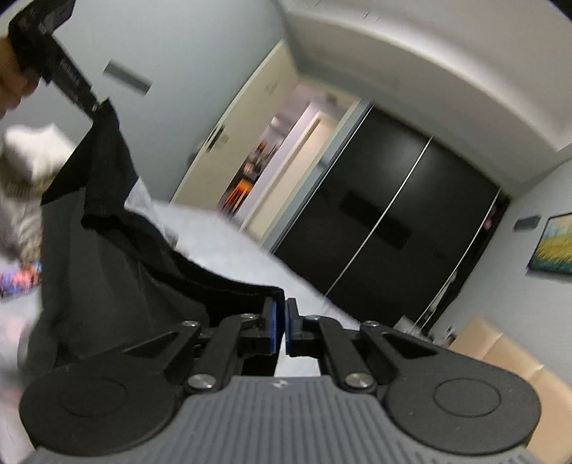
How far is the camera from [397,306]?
2.357 m

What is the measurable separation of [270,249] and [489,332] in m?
2.176

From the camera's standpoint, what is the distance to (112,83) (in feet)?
4.162

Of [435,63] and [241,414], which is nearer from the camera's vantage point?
[241,414]

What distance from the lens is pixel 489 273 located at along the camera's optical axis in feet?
5.695

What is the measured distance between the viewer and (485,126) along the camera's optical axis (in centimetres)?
167.7

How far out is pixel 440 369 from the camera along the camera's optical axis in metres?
0.054

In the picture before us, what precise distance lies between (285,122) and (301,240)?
224.4cm

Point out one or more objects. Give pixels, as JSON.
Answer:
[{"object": "black garment", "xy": [118, 271]}]

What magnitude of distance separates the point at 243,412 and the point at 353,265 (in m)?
2.597

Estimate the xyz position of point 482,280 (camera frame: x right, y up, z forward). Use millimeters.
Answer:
(1712, -358, 1805)

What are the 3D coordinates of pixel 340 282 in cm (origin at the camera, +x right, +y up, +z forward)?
(57.4, -43.5, 257.0)

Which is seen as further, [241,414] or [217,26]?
[217,26]

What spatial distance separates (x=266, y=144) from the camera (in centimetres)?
412.8

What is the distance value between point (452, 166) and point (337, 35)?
167.5 centimetres

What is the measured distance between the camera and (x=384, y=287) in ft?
7.915

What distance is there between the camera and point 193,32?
142.8 cm

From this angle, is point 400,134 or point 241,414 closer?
point 241,414
